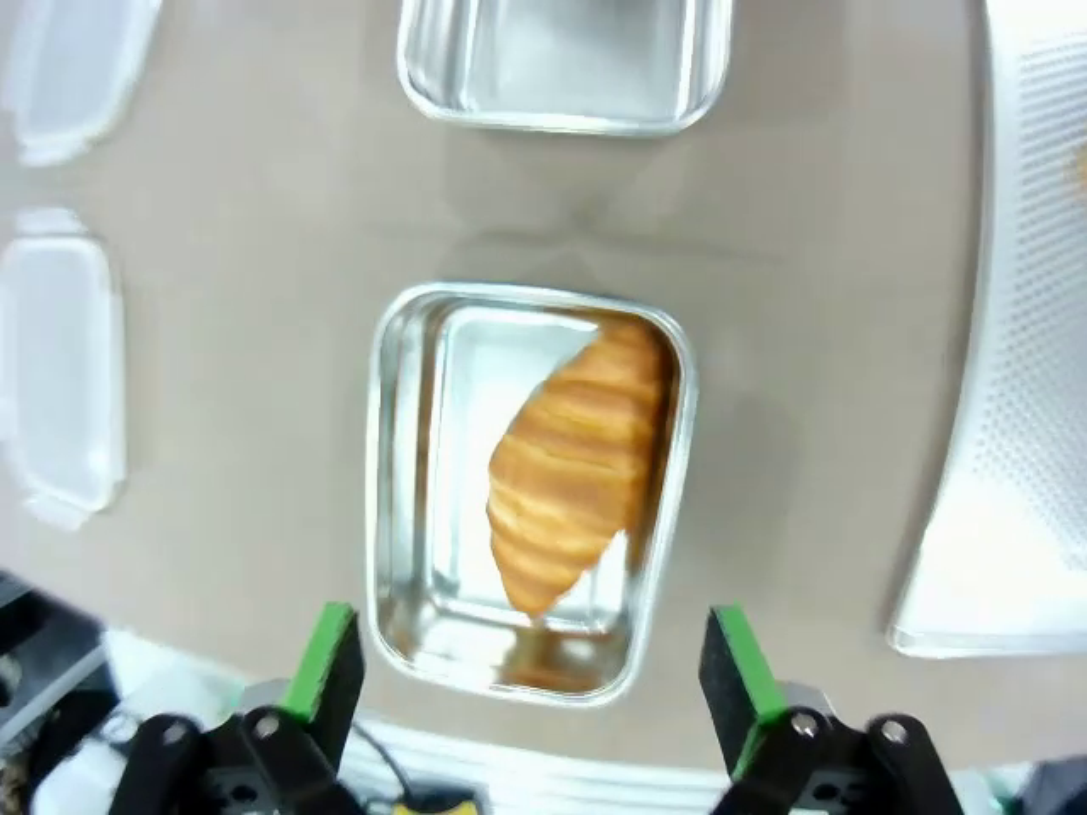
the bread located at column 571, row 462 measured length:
134 millimetres
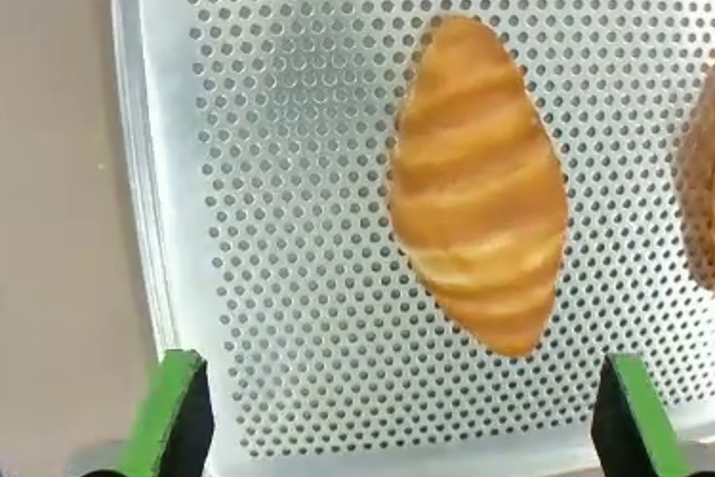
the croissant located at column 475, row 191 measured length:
130 millimetres
